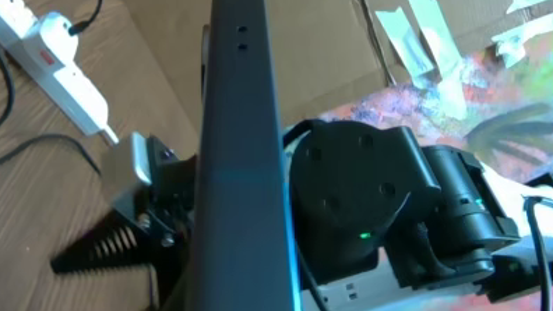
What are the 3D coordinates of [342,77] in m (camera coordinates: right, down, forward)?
(0.144, -0.173, 1.003)

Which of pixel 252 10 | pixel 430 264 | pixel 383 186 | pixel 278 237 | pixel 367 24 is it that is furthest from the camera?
pixel 367 24

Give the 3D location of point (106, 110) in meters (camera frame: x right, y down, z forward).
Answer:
(-0.221, -0.058, 0.572)

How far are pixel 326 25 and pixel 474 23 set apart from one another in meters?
0.312

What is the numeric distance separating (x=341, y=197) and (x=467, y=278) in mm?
137

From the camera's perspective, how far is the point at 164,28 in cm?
91.0

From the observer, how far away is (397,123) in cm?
107.3

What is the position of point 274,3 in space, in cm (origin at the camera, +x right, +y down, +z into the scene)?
(-0.5, -31.0, 90.6)

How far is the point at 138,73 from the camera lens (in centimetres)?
80.7

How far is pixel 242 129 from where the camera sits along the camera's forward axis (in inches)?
3.28

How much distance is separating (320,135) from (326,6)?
75.5 cm

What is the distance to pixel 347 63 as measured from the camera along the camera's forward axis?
98.7 cm

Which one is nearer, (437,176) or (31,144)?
(437,176)

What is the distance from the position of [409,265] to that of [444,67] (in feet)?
2.699

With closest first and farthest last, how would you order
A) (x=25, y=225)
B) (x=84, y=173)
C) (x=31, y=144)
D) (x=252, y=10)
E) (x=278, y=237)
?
(x=278, y=237), (x=252, y=10), (x=25, y=225), (x=31, y=144), (x=84, y=173)

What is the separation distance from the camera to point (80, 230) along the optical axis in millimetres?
470

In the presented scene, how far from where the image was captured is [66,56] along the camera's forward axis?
0.468 metres

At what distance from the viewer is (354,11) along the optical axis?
93.0 centimetres

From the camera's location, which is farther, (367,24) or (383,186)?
(367,24)

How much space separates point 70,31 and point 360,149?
1.286 ft

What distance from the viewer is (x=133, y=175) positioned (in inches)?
8.45

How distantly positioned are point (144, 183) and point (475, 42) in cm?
95.1
